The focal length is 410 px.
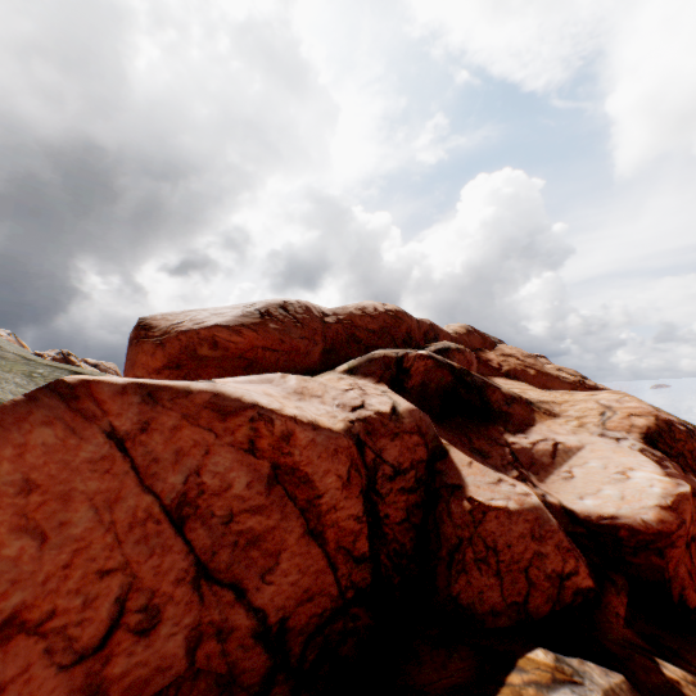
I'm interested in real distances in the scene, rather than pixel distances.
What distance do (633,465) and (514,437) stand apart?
5.04 meters

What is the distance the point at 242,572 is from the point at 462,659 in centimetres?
700

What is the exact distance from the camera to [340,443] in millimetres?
15368

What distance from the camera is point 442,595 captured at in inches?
575

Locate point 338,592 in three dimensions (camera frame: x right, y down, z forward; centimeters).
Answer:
(-34, 847, 1440)

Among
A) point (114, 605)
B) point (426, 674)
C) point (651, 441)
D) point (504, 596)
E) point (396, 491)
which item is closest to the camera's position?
point (114, 605)

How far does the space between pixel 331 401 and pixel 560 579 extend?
1051 cm

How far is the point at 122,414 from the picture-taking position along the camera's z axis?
38.7 feet

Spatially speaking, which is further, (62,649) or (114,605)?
(114,605)

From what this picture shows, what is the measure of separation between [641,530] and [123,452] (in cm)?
1790

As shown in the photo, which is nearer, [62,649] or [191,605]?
[62,649]

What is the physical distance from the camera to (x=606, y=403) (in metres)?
24.8

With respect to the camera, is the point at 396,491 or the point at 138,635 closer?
the point at 138,635

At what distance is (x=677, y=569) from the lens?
15765 mm

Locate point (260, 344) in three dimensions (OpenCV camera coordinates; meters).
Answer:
(-5.19, -0.18, 24.19)

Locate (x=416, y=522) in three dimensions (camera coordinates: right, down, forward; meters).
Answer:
(2.69, 6.84, 16.30)

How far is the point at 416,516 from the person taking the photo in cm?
1634

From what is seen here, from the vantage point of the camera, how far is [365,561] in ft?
49.5

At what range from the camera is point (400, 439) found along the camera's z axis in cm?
1742

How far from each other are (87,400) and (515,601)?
1471 centimetres

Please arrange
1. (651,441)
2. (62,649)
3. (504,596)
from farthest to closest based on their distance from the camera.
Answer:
(651,441), (504,596), (62,649)

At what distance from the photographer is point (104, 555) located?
10.1 metres

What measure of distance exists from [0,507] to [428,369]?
1871 cm
